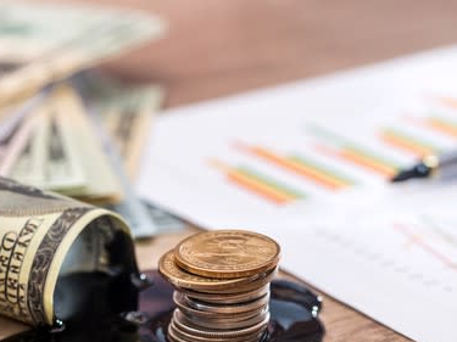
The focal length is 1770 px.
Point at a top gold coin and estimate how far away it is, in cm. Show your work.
Position in the image: (227, 253)
Opposite edges: (176, 254), (279, 252)
Size in the image = √((279 - 176)² + (254 - 252)²) = 103 px
Physical size ≈ 2.6 cm
Depth = focal length × physical size / size in the image = 1770 × 2.6 / 103 = 44.7 cm
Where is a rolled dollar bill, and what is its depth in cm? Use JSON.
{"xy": [29, 242], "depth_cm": 46.3}
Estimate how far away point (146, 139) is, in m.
0.61
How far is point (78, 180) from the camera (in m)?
0.53
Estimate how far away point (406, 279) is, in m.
0.48
